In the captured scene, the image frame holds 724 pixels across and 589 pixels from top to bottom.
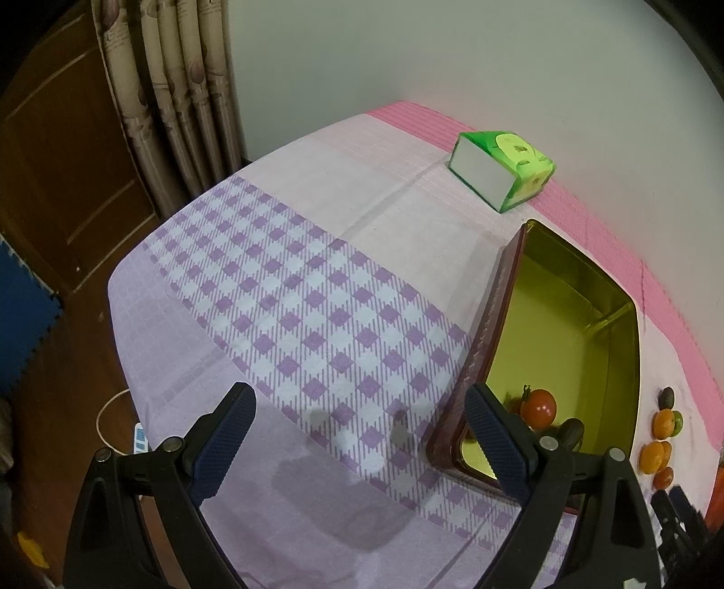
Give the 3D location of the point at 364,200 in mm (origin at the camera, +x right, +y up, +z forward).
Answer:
(4, 113, 279)

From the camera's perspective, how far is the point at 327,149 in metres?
0.323

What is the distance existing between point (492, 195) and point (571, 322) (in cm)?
17.6

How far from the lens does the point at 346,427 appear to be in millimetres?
177

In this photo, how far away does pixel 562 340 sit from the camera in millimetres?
223

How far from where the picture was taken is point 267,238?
0.244 meters

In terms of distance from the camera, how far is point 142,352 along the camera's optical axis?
0.180 m

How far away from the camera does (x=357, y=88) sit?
0.491 metres

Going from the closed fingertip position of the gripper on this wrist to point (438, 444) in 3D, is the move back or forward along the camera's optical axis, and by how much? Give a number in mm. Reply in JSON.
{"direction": "forward", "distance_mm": 25}

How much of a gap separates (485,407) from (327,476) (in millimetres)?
124

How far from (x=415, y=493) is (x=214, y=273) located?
23.7cm

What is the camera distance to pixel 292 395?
183 millimetres

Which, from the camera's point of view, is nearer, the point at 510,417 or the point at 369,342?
the point at 510,417

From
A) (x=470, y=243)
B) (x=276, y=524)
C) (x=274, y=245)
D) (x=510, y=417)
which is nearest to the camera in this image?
(x=510, y=417)

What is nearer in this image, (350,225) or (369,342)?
(369,342)

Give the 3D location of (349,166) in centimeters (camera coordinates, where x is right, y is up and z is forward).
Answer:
(-1.3, 17.0, 30.7)

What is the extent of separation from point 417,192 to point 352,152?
0.349 feet

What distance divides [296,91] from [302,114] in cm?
7.8

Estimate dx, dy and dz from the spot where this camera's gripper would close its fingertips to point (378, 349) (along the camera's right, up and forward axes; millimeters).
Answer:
(14, 5, 73)

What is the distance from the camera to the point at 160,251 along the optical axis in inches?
8.91

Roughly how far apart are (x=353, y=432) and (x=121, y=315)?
0.765 ft

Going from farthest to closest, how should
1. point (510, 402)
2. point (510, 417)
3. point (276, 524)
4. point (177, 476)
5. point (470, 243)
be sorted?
point (470, 243)
point (510, 402)
point (276, 524)
point (510, 417)
point (177, 476)

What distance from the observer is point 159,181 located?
0.714 metres

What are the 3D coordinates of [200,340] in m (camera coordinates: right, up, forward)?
(-0.125, -0.025, 0.192)

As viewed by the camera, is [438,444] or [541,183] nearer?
[438,444]

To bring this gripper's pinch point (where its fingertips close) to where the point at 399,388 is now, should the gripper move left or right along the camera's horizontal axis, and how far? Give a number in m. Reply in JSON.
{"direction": "right", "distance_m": 0.028}

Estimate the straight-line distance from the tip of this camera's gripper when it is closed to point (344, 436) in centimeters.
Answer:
6.8
